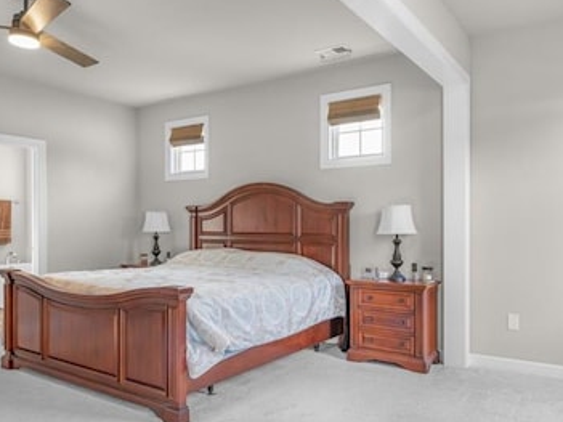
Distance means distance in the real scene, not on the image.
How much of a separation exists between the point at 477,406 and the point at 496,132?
216 cm

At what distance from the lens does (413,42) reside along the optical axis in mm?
3133

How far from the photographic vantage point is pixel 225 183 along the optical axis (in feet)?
18.9

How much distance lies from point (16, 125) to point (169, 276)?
2.64m

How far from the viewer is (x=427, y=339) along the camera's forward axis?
12.9 ft

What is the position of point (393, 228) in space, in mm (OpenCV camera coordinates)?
(950, 153, 4191)

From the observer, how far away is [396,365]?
4.02 metres

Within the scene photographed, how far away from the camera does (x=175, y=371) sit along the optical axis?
284 cm

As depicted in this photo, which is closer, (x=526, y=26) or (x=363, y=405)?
(x=363, y=405)

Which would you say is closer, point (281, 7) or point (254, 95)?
point (281, 7)

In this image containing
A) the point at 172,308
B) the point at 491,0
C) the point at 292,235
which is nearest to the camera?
the point at 172,308

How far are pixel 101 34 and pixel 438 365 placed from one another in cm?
389

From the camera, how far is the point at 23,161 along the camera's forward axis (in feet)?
27.5

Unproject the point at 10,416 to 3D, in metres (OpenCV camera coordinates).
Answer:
(-1.62, 1.23, 2.94)

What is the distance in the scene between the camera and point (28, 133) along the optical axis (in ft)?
18.0

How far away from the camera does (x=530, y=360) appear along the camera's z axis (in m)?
3.84

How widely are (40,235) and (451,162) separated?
4.41 metres

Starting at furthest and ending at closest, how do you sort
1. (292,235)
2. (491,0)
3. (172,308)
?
(292,235)
(491,0)
(172,308)

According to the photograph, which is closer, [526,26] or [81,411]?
[81,411]

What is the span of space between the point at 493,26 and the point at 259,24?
6.01 feet

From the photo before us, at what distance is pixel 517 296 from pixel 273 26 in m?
2.87

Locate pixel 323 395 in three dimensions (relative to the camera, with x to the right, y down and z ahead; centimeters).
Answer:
(28, 125, 332)

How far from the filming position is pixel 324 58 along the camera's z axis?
15.4 feet
